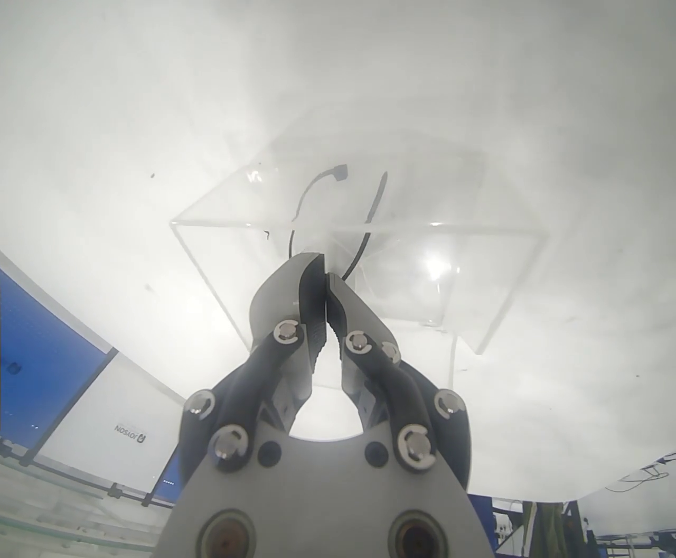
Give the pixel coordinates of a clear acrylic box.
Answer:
[476, 276]

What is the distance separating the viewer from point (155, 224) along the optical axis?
13.9cm

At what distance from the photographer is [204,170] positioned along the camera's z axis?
0.353 feet

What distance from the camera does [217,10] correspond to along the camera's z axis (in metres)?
0.068

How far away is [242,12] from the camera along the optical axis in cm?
6.8

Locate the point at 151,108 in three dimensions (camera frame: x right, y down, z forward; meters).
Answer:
(-0.069, -0.066, 0.093)

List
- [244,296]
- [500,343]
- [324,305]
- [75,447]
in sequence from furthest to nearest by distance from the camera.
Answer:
1. [75,447]
2. [244,296]
3. [500,343]
4. [324,305]

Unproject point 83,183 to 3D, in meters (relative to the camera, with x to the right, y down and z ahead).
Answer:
(-0.135, -0.052, 0.130)

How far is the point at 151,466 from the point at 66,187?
3794mm

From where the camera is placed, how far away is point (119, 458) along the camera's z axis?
2.400 metres

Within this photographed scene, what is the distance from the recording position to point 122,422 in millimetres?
2491

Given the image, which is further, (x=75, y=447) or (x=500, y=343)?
(x=75, y=447)

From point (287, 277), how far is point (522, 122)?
92 millimetres

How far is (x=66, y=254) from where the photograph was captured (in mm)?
187

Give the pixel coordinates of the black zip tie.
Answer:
(372, 212)

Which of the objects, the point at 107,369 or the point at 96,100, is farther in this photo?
the point at 107,369

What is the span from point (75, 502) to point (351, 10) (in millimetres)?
5845

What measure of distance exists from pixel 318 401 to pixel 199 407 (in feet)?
0.729

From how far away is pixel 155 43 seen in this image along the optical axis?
0.254 feet
